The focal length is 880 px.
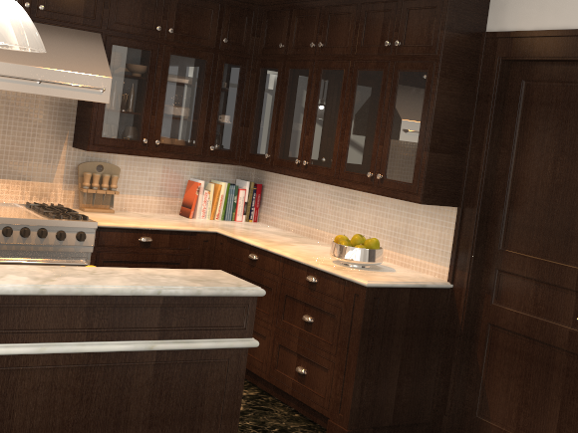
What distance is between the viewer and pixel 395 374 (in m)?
4.93

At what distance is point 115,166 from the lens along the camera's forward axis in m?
6.20

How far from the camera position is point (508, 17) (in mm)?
4789

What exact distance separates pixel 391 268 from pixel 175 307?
2531 mm

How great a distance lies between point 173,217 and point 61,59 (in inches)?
59.7

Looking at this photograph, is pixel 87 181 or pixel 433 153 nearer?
pixel 433 153

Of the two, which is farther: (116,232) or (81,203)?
(81,203)

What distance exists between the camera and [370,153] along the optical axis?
5.25 meters

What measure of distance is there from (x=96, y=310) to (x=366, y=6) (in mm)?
3180

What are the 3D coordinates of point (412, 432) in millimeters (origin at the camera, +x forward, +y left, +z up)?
(5090, -695, -1222)

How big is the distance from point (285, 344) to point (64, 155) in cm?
207

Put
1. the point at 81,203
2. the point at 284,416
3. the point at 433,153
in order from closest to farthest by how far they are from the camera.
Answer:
the point at 433,153 → the point at 284,416 → the point at 81,203

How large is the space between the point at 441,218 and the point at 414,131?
56 cm

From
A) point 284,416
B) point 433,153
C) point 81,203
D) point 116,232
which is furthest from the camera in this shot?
point 81,203

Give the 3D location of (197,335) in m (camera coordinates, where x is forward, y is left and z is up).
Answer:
(3.02, 0.31, -0.41)

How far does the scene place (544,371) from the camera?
461 centimetres

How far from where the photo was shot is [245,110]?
6.44 meters

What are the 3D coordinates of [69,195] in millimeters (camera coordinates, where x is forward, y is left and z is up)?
(6116, 1540, 147)

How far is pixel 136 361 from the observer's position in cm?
291

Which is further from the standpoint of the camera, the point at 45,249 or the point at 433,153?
the point at 45,249

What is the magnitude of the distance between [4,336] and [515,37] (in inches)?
127

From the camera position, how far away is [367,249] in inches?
200

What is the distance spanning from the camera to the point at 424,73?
4.89m
